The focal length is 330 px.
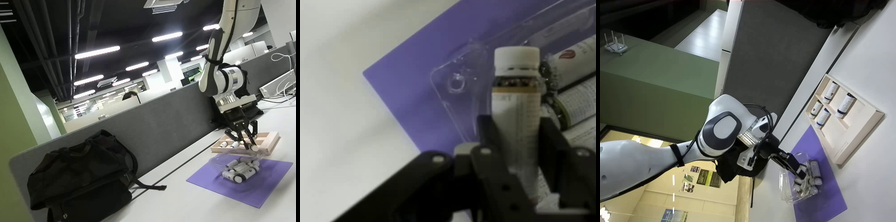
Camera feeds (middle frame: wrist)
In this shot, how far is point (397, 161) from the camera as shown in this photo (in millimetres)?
249

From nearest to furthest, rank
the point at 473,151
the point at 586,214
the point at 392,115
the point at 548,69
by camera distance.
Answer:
1. the point at 586,214
2. the point at 473,151
3. the point at 548,69
4. the point at 392,115

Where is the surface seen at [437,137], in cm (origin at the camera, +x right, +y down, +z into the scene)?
(-0.8, 2.0, 25.0)

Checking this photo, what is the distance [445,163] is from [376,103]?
14.9cm

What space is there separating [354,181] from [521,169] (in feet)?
0.462

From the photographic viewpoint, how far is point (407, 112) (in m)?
0.253

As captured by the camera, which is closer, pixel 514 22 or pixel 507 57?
pixel 507 57

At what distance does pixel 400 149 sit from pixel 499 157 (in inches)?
5.46

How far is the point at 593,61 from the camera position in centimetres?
23.1

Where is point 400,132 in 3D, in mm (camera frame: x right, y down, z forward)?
(-36, 16, 252)

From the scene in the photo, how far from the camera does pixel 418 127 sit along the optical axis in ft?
0.823

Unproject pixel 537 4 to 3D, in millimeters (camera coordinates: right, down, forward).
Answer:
(72, -86, 261)

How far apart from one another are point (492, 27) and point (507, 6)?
21 millimetres

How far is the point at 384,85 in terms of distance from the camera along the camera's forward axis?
256 millimetres

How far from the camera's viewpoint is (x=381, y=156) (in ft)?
0.819

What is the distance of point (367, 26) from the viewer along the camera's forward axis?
0.262 m

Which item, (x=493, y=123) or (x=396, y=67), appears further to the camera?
(x=396, y=67)

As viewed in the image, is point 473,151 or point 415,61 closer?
point 473,151

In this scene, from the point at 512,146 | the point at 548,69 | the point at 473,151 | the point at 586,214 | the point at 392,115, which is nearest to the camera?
the point at 586,214

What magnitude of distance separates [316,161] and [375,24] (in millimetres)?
115

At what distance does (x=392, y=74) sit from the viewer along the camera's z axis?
10.10 inches

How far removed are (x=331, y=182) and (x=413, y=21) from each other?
0.138 metres

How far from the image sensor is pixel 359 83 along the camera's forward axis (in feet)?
0.841
